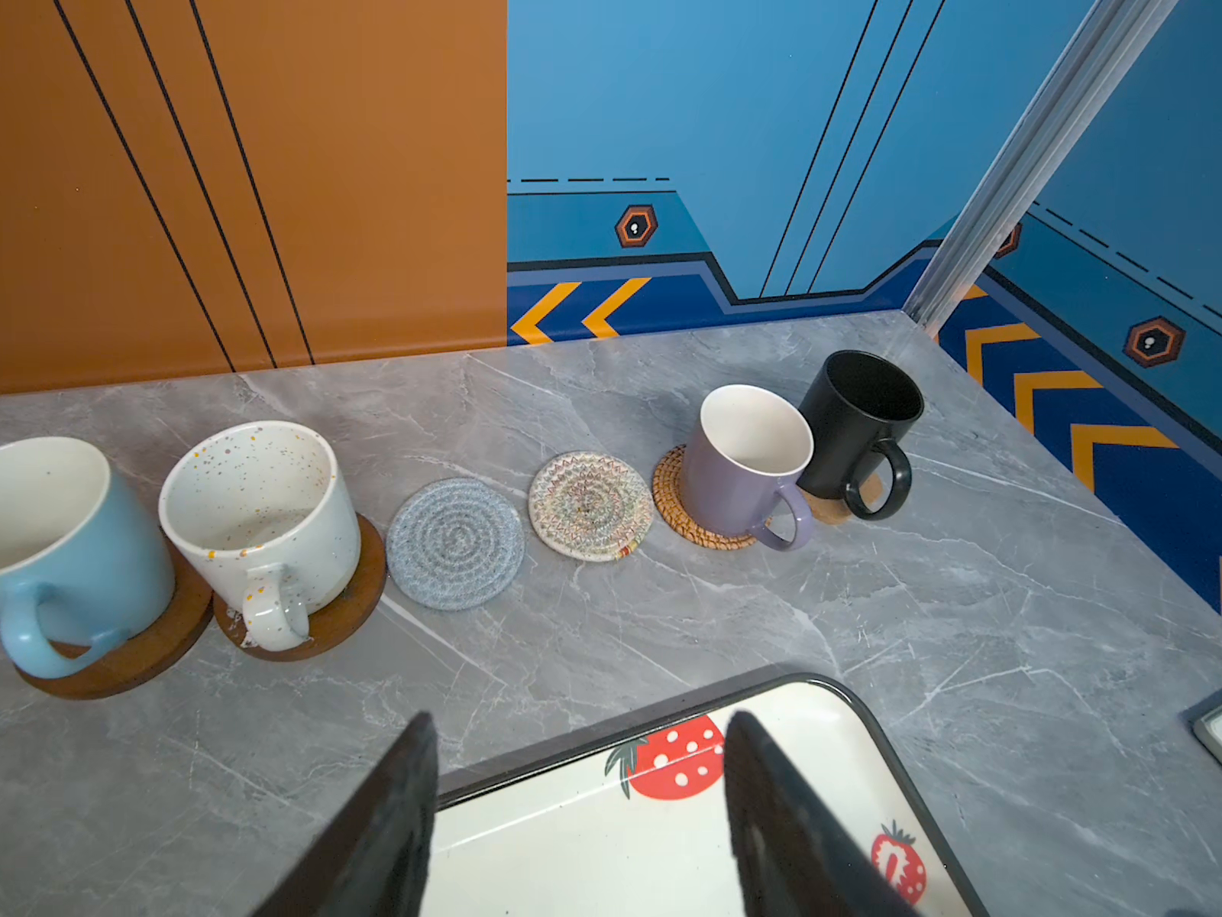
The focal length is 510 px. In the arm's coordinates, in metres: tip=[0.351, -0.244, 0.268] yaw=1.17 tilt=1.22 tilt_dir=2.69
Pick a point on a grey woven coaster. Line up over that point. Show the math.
Grey woven coaster: pixel (457, 536)
Going straight down, the gripper lands at: (515, 889)
Offset right in the picture ≈ -0.062 m
Offset up in the picture ≈ 0.200 m
Picture right, in the arm's axes = (cos(yaw), sin(yaw)) = (cos(1.17), sin(1.17)) = (0.390, 0.921)
Picture up, in the arm's axes = (-sin(yaw), cos(yaw)) = (-0.921, 0.390)
Move = offset right · picture right + offset up · picture up = -0.062 · (0.390, 0.921) + 0.200 · (-0.921, 0.390) = (-0.208, 0.021) m
New position = tip + move = (0.351, -0.244) + (-0.208, 0.021) = (0.143, -0.223) m
Distance to move = √((-0.208)² + 0.021²) = 0.209 m
Lined up before moving (within 0.02 m)? 0.209 ≥ 0.02, so no
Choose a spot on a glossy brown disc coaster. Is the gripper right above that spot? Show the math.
Glossy brown disc coaster: pixel (156, 647)
Going straight down, the gripper lands at: (515, 889)
Offset right in the picture ≈ -0.233 m
Offset up in the picture ≈ 0.110 m
Picture right, in the arm's axes = (cos(yaw), sin(yaw)) = (cos(1.17), sin(1.17)) = (0.390, 0.921)
Picture up, in the arm's axes = (-sin(yaw), cos(yaw)) = (-0.921, 0.390)
Move = offset right · picture right + offset up · picture up = -0.233 · (0.390, 0.921) + 0.110 · (-0.921, 0.390) = (-0.192, -0.172) m
New position = tip + move = (0.351, -0.244) + (-0.192, -0.172) = (0.159, -0.416) m
Distance to move = √((-0.192)² + (-0.172)²) = 0.258 m
Lined up (within 0.02 m)? 0.258 ≥ 0.02, so no
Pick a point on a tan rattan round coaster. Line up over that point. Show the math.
Tan rattan round coaster: pixel (665, 475)
Going straight down, the gripper lands at: (515, 889)
Offset right in the picture ≈ 0.112 m
Offset up in the picture ≈ 0.272 m
Picture right, in the arm's axes = (cos(yaw), sin(yaw)) = (cos(1.17), sin(1.17)) = (0.390, 0.921)
Picture up, in the arm's axes = (-sin(yaw), cos(yaw)) = (-0.921, 0.390)
Move = offset right · picture right + offset up · picture up = 0.112 · (0.390, 0.921) + 0.272 · (-0.921, 0.390) = (-0.207, 0.209) m
New position = tip + move = (0.351, -0.244) + (-0.207, 0.209) = (0.144, -0.035) m
Distance to move = √((-0.207)² + 0.209²) = 0.294 m
Lined up before moving (within 0.02 m)? 0.294 ≥ 0.02, so no
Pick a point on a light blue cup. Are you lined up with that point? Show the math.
Light blue cup: pixel (29, 533)
Going straight down, the gripper lands at: (515, 889)
Offset right in the picture ≈ -0.295 m
Offset up in the picture ≈ 0.145 m
Picture right, in the arm's axes = (cos(yaw), sin(yaw)) = (cos(1.17), sin(1.17)) = (0.390, 0.921)
Picture up, in the arm's axes = (-sin(yaw), cos(yaw)) = (-0.921, 0.390)
Move = offset right · picture right + offset up · picture up = -0.295 · (0.390, 0.921) + 0.145 · (-0.921, 0.390) = (-0.249, -0.215) m
New position = tip + move = (0.351, -0.244) + (-0.249, -0.215) = (0.102, -0.459) m
Distance to move = √((-0.249)² + (-0.215)²) = 0.329 m
Lined up (within 0.02 m)? 0.329 ≥ 0.02, so no
